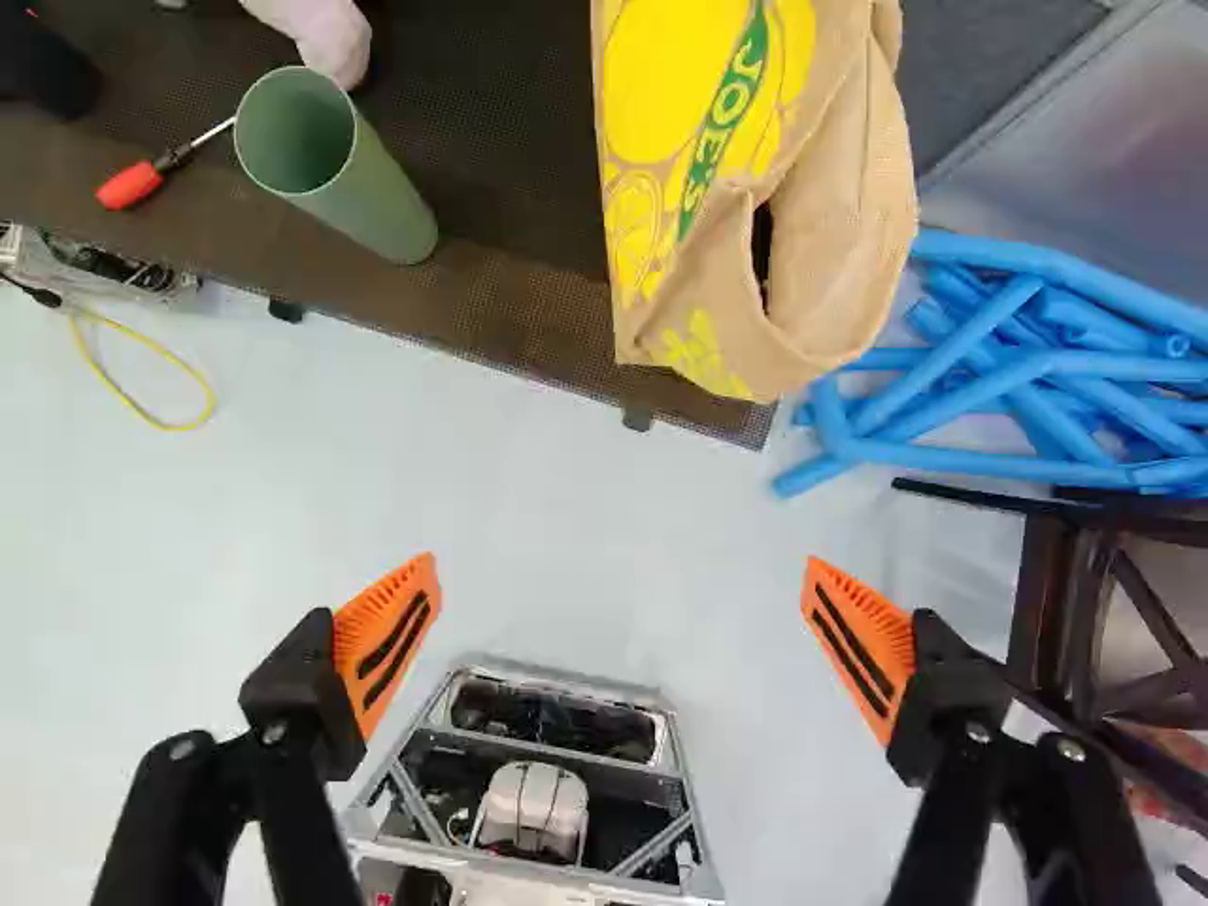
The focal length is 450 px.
Query: Please tell me whether the green cup located at (308, 146) or the bag located at (737, 104) is farther from the camera.
Result: The green cup
Query: Say the depth of the red screwdriver located at (133, 184).
Result: 44 cm
Query: Give me the width of the green cup located at (308, 146), please.
Result: 7 cm
Query: If I drew a straight line from the red screwdriver located at (133, 184) to the bag located at (737, 104), how long would it be?
Result: 59 cm
